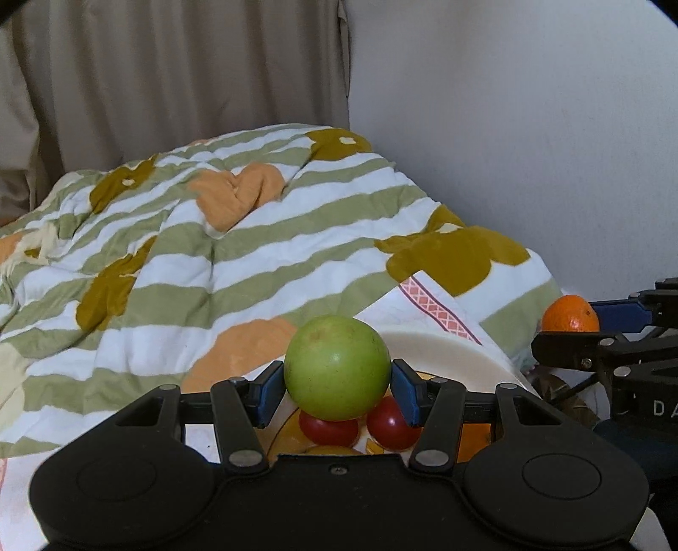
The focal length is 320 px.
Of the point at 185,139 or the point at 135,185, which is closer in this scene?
the point at 135,185

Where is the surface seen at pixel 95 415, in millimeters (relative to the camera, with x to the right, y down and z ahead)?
(-321, 157, 303)

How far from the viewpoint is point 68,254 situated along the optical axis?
53.8 cm

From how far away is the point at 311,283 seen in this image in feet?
1.528

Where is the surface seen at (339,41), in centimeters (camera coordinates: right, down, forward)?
(0.0, -88.0, 83.7)

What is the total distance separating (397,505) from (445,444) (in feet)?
0.080

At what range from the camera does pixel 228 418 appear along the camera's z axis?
0.079 meters

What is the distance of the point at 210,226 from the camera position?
0.565m

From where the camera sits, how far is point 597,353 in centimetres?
9.8

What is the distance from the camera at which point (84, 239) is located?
1.873 feet

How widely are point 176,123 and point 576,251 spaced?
49.80 inches

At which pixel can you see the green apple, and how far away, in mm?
(338, 368), 128 mm

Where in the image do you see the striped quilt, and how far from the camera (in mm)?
(237, 263), 552 mm

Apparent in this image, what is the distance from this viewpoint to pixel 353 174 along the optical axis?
70.5 centimetres

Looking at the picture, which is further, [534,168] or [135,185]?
[135,185]

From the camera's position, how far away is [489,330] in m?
0.379

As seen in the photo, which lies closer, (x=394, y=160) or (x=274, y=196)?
(x=274, y=196)

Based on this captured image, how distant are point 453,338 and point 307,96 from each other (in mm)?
1214

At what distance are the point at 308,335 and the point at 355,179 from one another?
0.623 metres
